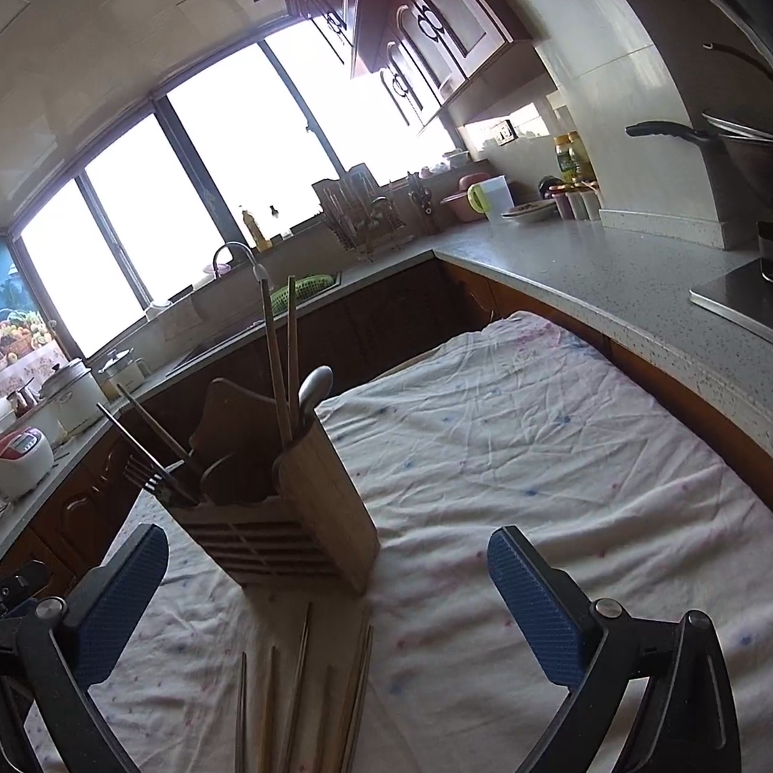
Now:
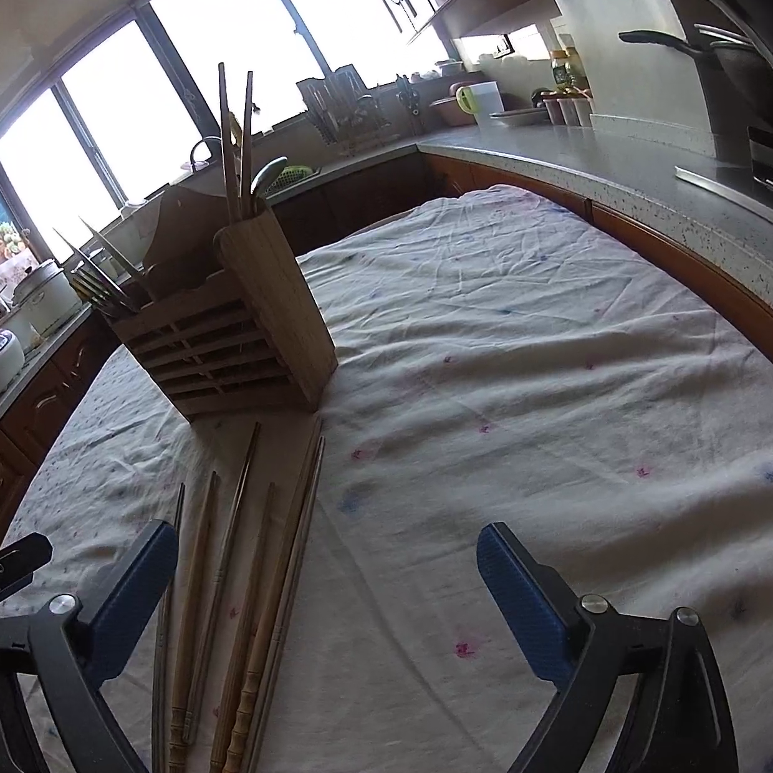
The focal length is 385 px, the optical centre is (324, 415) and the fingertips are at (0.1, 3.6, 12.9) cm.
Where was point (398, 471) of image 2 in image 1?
[436, 660]
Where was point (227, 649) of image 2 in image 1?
out of view
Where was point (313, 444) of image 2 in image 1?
[363, 631]
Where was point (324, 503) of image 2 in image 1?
[375, 685]
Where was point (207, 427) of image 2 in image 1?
[260, 598]
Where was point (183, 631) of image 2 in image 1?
out of view
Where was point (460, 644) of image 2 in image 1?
out of view
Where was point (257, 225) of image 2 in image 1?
[307, 444]
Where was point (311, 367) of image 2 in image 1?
[357, 559]
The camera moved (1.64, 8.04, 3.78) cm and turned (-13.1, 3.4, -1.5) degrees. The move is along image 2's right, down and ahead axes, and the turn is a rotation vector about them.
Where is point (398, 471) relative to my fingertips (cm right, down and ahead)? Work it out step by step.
Same point in image 1: (436, 660)
Lens distortion: too large to triangulate
Depth by eye ≈ 20.4 cm
Right of the camera = (x - centre x) * depth / focal length = (398 - 324) * 20.4 / 385 = 3.9 cm
Down from the camera = (y - centre y) * depth / focal length = (471 - 415) * 20.4 / 385 = 3.0 cm
From the fingertips = (right, down, depth) - fingertips = (3.9, 3.0, 20.4) - (0.1, 3.6, 12.9) = (3.8, -0.6, 7.5) cm
Between the fingers? no
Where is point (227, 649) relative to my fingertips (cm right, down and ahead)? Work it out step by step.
Same point in image 1: out of view, so can't triangulate
Depth by eye ≈ 16.3 cm
Right of the camera ≈ -4.9 cm
Down from the camera ≈ 11.8 cm
From the fingertips = (right, down, depth) - fingertips = (-4.9, 11.8, 16.3) - (0.1, 3.6, 12.9) = (-5.0, 8.2, 3.4) cm
Between the fingers? no
